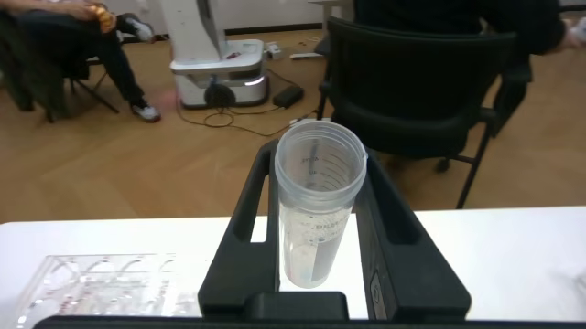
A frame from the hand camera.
The distance from the camera to the spot at pixel (81, 237) is 0.40 meters.
The distance between the lens and the spot at pixel (89, 157) is 1.67 meters.
In this image, the depth of the spot at pixel (220, 93) is roughly 1.87 meters.
The spot at pixel (306, 52) sits 2.59 meters from the camera.
The depth of the spot at pixel (458, 121) is 0.78 meters.
In this image, the depth of the spot at pixel (28, 106) is roughly 1.90 meters.
The spot at pixel (431, 287) has a depth from the camera of 0.08 meters.
The Euclidean distance from the spot at pixel (220, 93) to the spot at pixel (458, 121) measures 1.44 meters.
